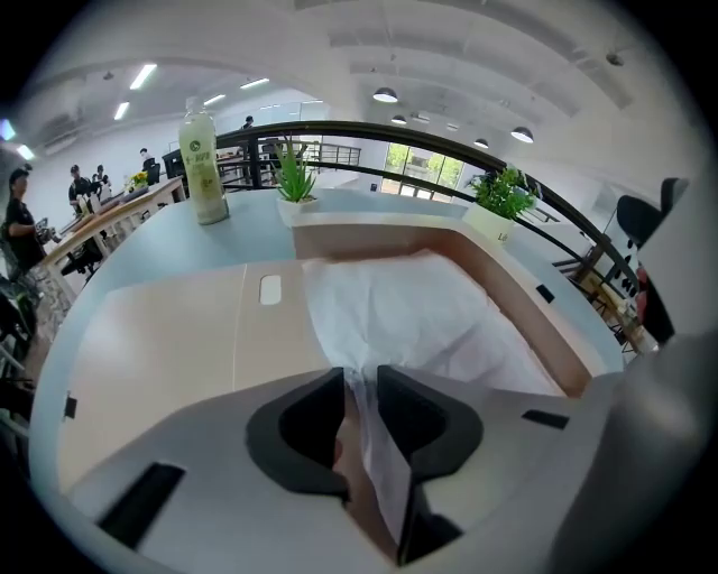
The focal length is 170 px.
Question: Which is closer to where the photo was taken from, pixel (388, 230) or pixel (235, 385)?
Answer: pixel (235, 385)

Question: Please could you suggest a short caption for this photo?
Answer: Gripper over an open box

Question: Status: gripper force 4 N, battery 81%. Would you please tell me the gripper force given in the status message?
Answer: 4 N

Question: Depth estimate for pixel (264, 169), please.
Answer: roughly 105.3 in

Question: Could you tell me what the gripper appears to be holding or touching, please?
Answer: Thin white paper-like material

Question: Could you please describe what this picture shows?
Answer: A wide-angle view from a gripper shows an open box with white paper-like material on a light blue table, with a bottle, potted plants and people in a bright indoor space behind it.

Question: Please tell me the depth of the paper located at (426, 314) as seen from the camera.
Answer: roughly 5.1 in

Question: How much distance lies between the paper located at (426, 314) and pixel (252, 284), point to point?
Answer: roughly 6.6 in

